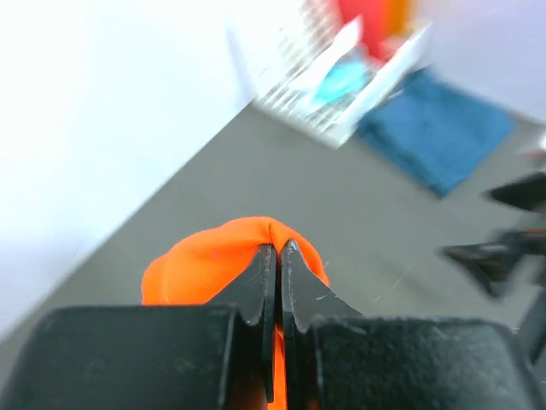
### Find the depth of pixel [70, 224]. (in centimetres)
62.5cm

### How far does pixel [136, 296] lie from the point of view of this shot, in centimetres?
65.2cm

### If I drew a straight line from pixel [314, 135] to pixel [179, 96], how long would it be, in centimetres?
30.0cm

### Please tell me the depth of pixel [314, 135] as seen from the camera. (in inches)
29.8in

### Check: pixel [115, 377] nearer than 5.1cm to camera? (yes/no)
Yes

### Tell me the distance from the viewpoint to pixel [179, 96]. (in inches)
25.9in

